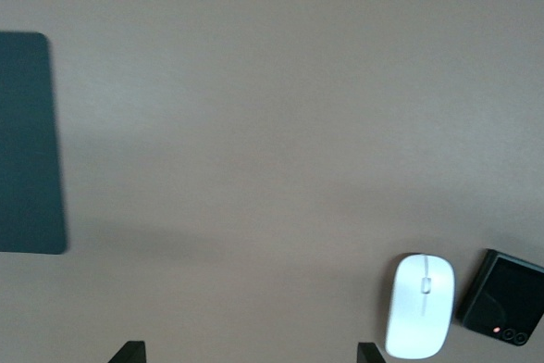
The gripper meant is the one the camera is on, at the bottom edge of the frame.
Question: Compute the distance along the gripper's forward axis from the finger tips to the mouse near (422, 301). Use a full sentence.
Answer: The mouse near (422, 301) lies ahead of the gripper tips, along the gripper axis, by 175 mm.

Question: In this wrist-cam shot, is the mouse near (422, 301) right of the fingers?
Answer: Yes.

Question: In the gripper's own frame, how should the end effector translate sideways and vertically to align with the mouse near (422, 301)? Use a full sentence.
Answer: It's 151 mm right and 25 mm down in the gripper's frame.

